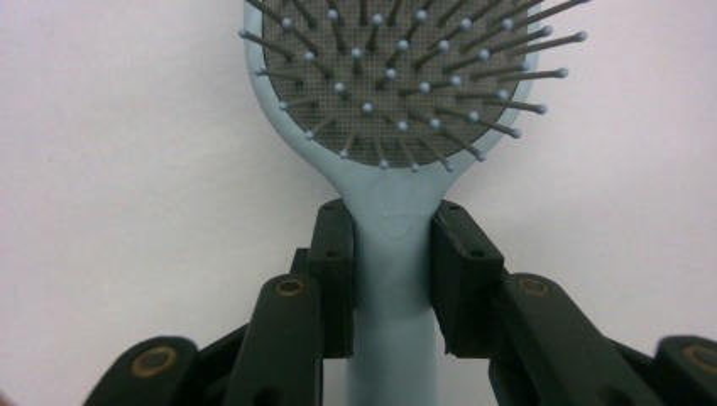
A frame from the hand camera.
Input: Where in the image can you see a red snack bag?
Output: not in the image
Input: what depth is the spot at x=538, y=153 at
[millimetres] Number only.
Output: 139
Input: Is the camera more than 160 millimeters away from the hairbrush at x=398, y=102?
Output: no
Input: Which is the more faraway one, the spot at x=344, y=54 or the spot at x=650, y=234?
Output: spot at x=650, y=234
